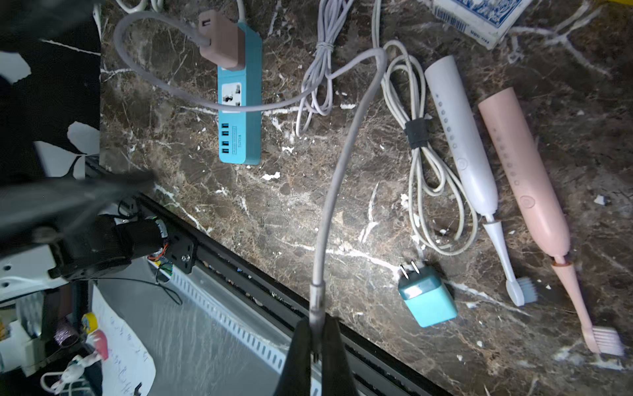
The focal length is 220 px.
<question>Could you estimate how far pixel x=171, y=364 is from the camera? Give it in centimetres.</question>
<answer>48.5 centimetres.</answer>
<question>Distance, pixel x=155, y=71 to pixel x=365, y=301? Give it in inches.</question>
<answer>19.4 inches.</answer>
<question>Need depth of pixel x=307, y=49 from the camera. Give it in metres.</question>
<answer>0.269 metres.</answer>
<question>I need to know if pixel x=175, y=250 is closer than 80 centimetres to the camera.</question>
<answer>Yes.</answer>
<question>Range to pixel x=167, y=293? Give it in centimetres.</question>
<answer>45.5 centimetres.</answer>
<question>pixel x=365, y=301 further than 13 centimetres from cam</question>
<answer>Yes.</answer>
